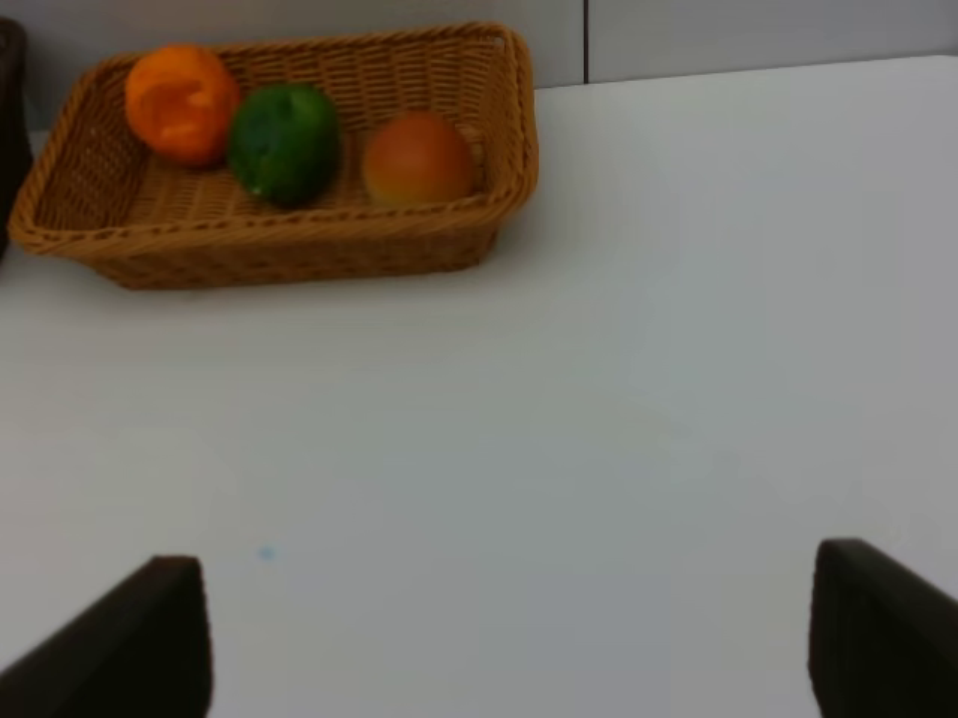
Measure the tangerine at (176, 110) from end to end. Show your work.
True size: about 6.9 cm
Edge pixels: (162, 154), (196, 49)
Size in pixels = sqrt((196 - 162)^2 + (154 - 49)^2) = 110 px
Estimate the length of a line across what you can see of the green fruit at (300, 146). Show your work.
True size: about 6.7 cm
Edge pixels: (229, 137), (340, 151)
Size in pixels = sqrt((340 - 229)^2 + (151 - 137)^2) = 112 px
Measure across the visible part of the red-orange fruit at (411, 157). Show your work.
True size: about 6.7 cm
Edge pixels: (362, 157), (475, 157)
Size in pixels = 475 - 362 = 113 px
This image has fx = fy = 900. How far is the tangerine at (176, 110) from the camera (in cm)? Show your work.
Distance from the camera = focal length * true size / size in pixels = 900 * 6.9 / 110 = 56.5 cm
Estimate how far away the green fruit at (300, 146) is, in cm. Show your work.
Distance from the camera = focal length * true size / size in pixels = 900 * 6.7 / 112 = 53.8 cm
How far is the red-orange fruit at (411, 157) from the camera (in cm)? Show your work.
Distance from the camera = focal length * true size / size in pixels = 900 * 6.7 / 113 = 53.4 cm
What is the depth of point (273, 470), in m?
0.46
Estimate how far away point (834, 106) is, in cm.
59.7
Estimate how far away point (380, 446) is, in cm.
45.9
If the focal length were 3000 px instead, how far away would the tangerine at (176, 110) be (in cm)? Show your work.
Distance from the camera = focal length * true size / size in pixels = 3000 * 6.9 / 110 = 188.2 cm
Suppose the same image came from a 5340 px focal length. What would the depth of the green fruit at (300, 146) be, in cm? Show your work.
Distance from the camera = focal length * true size / size in pixels = 5340 * 6.7 / 112 = 319.4 cm
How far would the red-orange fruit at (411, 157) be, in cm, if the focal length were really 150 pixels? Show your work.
Distance from the camera = focal length * true size / size in pixels = 150 * 6.7 / 113 = 8.9 cm
